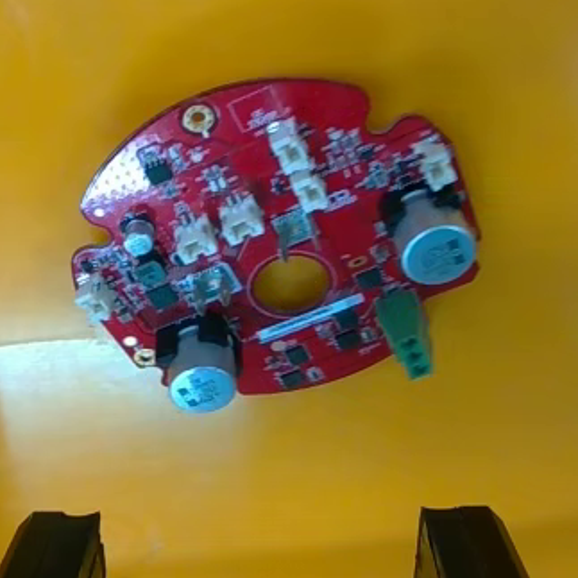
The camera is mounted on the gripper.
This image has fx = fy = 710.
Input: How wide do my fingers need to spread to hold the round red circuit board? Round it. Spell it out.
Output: Nine centimetres.
